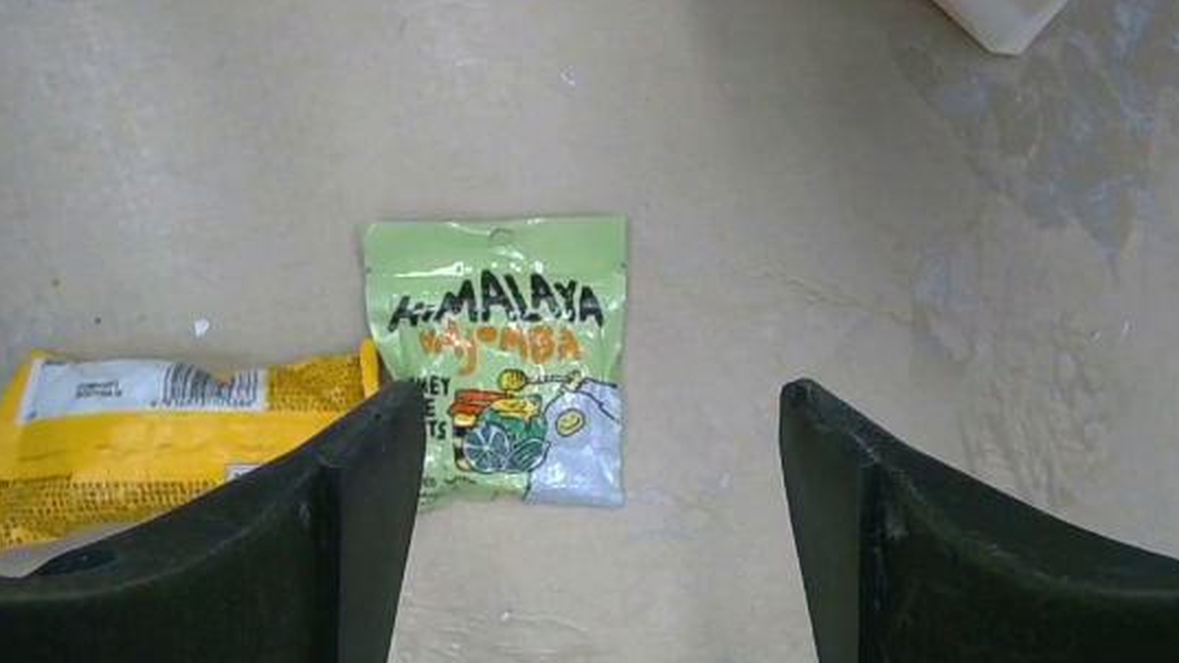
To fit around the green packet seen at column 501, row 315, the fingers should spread seventy-nine millimetres.
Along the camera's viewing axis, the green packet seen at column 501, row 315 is two hundred ninety-four millimetres out.
